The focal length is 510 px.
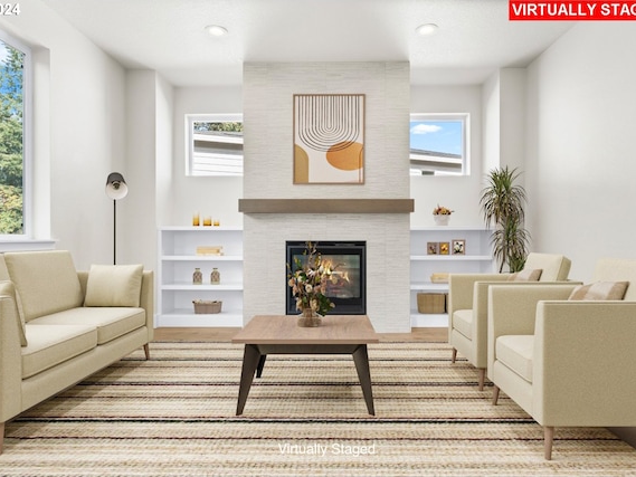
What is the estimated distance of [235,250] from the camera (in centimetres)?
624

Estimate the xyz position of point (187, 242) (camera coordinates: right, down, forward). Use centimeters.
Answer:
(-157, 5, 621)

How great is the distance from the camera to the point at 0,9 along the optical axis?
3727 mm

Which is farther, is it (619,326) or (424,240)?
(424,240)

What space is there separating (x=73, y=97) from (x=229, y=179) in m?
2.05

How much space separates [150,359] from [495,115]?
14.4ft

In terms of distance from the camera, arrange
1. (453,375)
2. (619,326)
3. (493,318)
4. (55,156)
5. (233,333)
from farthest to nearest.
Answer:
(233,333) > (55,156) > (453,375) > (493,318) > (619,326)

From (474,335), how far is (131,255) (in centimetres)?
396

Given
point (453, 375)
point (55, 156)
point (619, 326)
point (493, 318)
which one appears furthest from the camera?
point (55, 156)

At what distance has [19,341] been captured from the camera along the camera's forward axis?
2455mm

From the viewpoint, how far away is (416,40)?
4.80 m

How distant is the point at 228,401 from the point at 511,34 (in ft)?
13.0

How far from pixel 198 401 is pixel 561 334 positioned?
205 cm

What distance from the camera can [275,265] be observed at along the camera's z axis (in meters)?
5.45

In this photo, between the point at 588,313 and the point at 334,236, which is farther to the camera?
the point at 334,236

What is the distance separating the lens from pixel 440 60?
5.35m

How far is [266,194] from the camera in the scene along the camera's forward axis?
5455 millimetres

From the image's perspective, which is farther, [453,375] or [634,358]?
[453,375]

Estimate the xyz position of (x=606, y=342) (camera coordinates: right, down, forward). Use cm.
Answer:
(125, 45, 221)

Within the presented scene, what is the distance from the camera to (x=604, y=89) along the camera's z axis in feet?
12.9

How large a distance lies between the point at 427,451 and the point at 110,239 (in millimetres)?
4211

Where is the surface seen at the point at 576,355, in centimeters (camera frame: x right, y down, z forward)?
(112, 51, 222)

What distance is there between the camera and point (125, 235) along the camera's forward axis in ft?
18.8
